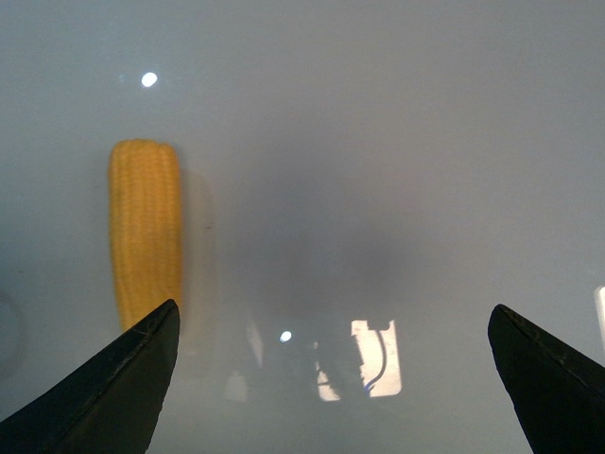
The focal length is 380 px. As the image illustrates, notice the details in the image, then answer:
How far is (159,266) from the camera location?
267 mm

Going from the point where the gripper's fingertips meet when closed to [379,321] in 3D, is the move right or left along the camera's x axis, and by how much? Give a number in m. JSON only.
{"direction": "right", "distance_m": 0.053}

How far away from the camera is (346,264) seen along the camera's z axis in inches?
12.05

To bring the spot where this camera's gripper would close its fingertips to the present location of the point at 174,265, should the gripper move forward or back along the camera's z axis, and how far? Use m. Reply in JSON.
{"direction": "forward", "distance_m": 0.174}

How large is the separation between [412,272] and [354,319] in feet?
0.198

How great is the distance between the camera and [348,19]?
0.331 metres

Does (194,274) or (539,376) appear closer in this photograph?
(539,376)

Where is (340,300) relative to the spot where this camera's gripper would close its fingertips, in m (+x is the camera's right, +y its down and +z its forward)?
(0.023, 0.033, 0.202)

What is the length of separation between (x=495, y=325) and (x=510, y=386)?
0.015 metres

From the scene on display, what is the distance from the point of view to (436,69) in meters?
0.323

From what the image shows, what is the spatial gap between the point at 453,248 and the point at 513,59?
174 mm

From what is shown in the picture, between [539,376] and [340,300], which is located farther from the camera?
[340,300]

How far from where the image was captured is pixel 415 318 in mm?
299

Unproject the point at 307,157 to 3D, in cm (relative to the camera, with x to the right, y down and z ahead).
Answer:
(0.4, -6.2, 31.8)

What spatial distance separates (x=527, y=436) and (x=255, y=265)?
24.1 cm

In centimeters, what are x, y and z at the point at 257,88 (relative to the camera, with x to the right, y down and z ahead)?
(-3.9, -12.4, 32.6)

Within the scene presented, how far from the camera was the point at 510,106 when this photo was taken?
31.7 centimetres

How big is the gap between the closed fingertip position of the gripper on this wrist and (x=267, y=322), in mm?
211

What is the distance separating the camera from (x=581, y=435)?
70 mm

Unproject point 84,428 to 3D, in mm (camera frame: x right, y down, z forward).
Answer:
(-37, 33, 63)

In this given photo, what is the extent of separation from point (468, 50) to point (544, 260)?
189 mm

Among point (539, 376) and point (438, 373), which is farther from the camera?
point (438, 373)

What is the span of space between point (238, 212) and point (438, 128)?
0.182 m

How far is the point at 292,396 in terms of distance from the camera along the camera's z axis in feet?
0.968

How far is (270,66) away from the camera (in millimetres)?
328
